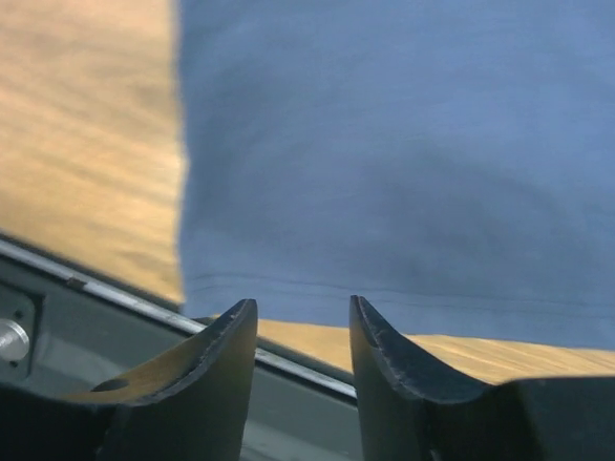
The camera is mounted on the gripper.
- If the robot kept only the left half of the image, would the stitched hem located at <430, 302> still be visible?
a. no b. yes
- a.
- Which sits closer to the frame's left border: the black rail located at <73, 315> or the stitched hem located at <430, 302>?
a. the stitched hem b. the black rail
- b.
